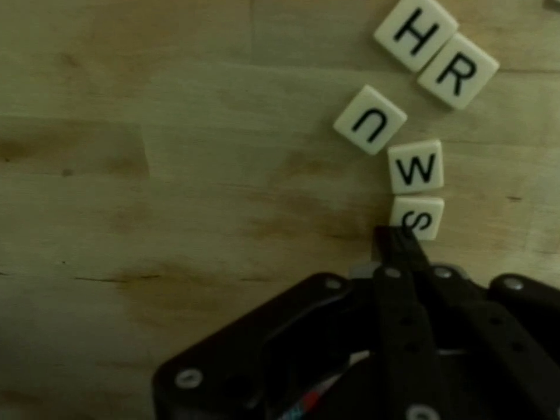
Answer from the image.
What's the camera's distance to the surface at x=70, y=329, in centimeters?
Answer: 22.7 cm, roughly.
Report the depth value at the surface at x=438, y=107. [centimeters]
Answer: Roughly 14.3 cm.
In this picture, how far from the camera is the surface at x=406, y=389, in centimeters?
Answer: I'd say 7.2 cm.
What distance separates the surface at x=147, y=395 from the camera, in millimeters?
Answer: Its depth is about 81 mm.
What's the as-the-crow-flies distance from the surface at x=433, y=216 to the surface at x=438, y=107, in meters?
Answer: approx 0.043 m
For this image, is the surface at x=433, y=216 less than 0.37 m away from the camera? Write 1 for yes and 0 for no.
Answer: 1
